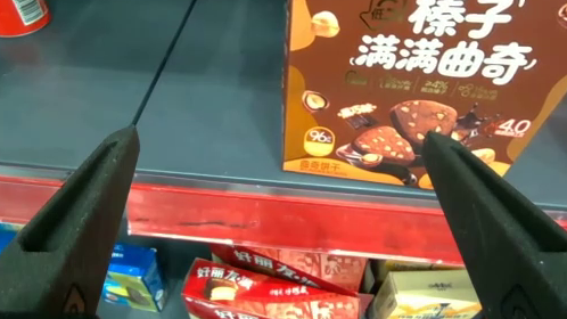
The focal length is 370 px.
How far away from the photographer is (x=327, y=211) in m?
0.25

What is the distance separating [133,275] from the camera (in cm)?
50.6

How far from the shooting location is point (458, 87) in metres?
0.19

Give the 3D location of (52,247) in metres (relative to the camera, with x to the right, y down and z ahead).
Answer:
(-0.049, 0.019, 0.076)

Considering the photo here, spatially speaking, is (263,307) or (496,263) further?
(263,307)

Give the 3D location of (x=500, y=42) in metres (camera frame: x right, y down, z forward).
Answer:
(0.096, -0.052, 0.171)

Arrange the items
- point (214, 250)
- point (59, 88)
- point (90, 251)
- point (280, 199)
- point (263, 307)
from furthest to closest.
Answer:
point (214, 250)
point (263, 307)
point (59, 88)
point (280, 199)
point (90, 251)

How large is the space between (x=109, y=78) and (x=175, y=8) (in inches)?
5.34

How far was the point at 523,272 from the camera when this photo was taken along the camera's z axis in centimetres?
8.0

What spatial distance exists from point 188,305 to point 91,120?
33.9 centimetres

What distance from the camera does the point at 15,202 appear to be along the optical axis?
10.58 inches

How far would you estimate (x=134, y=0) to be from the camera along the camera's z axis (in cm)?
42.6

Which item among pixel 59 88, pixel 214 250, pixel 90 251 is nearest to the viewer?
pixel 90 251

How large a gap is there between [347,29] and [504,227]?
0.389 ft

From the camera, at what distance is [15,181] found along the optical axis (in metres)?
0.26

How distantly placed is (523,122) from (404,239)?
10.2cm

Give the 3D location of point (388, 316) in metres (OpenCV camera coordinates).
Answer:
(0.144, 0.215, 0.527)

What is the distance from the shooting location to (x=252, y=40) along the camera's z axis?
377 mm

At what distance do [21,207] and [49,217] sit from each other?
0.798ft

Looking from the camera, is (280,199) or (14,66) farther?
(14,66)

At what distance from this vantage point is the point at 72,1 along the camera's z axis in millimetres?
420

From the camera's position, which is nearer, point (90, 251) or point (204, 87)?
point (90, 251)

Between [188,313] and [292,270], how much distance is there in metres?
0.20
